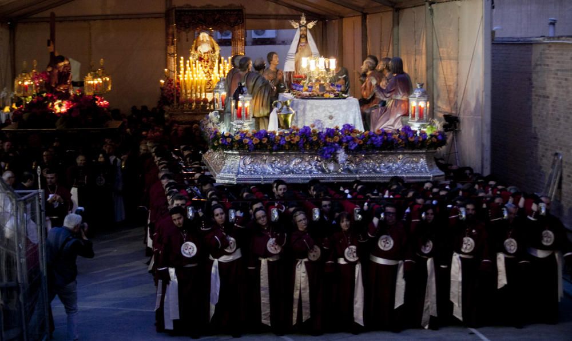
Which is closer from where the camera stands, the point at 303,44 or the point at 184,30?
the point at 303,44

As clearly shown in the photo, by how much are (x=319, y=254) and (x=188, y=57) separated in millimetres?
17879

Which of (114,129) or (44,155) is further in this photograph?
(114,129)

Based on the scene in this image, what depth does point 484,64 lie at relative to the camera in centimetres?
1577

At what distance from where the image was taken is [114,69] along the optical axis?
2806 centimetres

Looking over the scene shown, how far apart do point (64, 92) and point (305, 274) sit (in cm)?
1180

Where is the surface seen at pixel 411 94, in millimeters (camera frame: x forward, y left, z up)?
(15609, -2126, 1283)

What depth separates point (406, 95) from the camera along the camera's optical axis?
16000 mm

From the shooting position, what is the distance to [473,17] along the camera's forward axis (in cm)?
1631

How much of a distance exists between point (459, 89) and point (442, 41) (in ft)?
5.31

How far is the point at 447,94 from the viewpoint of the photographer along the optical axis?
1797cm

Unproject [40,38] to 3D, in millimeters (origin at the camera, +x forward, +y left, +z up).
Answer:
(27406, 7304, 3920)

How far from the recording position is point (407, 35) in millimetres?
21094

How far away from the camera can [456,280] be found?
35.6 ft

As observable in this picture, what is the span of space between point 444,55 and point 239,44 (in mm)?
8779

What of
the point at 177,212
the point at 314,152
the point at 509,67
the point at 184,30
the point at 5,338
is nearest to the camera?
the point at 5,338

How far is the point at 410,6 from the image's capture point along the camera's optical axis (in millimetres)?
20609

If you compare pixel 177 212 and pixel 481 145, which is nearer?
pixel 177 212

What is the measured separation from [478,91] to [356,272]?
252 inches

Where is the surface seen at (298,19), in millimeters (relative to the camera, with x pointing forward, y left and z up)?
(28250, -377, 4637)

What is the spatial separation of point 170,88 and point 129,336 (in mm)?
15388

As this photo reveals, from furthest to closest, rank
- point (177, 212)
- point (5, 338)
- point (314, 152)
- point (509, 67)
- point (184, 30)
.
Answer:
1. point (184, 30)
2. point (509, 67)
3. point (314, 152)
4. point (177, 212)
5. point (5, 338)

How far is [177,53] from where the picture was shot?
2727 cm
